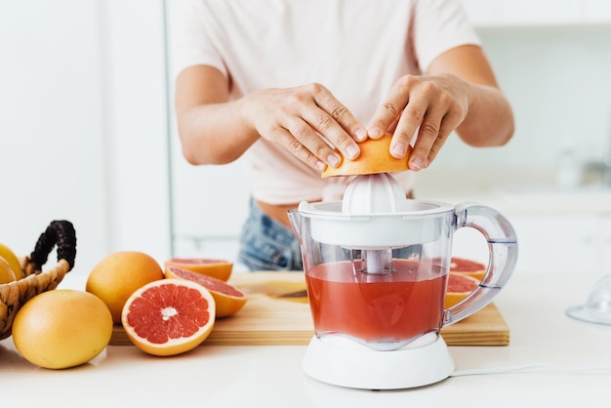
Taking 0.5m as the threshold, is the clear plastic pitcher at pixel (394, 268) beyond it from the camera? -> Yes.
Let me check the distance from the clear plastic pitcher at pixel (394, 268) to the white juicer base at pixel (378, 365). I need it in m. -> 0.104m.
How far would I have to move to get from the juicer lid at pixel (376, 216) to the grapefruit half at pixel (169, 316) in a straight line? I need it in m. -> 0.278m.
Range to the wooden cutting board at pixel (298, 322)? I need it in m. -> 1.251m.
Distance from camera to the juicer lid at pixel (376, 216): does it exceed 0.7m? -> Yes.
What distance separates the white juicer base at pixel (378, 365) from the camera? I need it in m. -> 1.075m.
